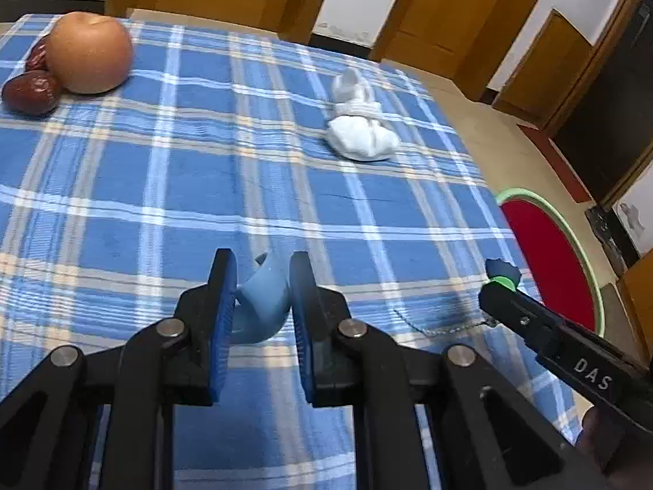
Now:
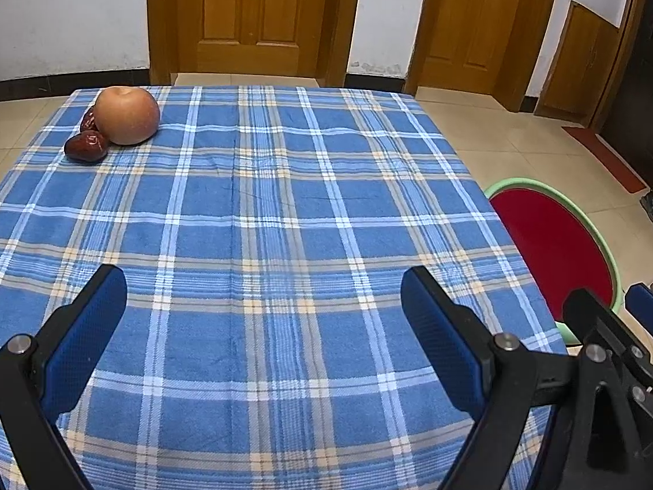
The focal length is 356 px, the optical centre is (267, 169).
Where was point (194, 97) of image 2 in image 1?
[173, 38]
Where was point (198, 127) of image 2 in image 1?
[180, 78]
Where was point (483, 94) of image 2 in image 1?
[445, 77]
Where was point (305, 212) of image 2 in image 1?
[326, 215]
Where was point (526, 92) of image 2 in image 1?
[489, 84]
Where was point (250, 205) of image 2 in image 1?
[258, 200]
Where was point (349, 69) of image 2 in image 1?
[316, 29]
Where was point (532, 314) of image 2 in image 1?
hidden
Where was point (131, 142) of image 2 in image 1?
[92, 91]
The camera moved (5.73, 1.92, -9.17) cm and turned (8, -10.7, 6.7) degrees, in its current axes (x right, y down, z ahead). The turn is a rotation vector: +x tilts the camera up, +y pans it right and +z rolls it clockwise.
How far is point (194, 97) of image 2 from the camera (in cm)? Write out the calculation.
In image 1: (173, 38)
Lens distortion: too large to triangulate
Estimated depth ≈ 48.0 cm
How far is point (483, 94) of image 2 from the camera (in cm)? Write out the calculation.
In image 1: (445, 77)
Lens distortion: too large to triangulate
Estimated depth ≈ 209.5 cm
